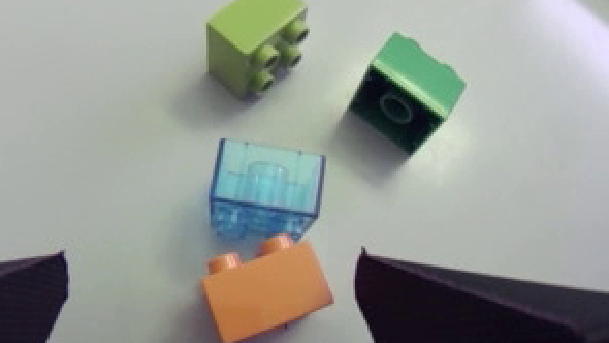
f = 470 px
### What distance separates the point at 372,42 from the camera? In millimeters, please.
192

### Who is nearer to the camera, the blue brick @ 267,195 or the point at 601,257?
blue brick @ 267,195

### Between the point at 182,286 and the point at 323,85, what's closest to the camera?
point at 182,286

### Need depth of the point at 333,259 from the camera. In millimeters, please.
159

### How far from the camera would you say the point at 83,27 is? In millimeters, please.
172

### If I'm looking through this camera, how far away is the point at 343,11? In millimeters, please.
195

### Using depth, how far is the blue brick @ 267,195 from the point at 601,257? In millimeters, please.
157

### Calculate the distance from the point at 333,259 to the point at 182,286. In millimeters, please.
51

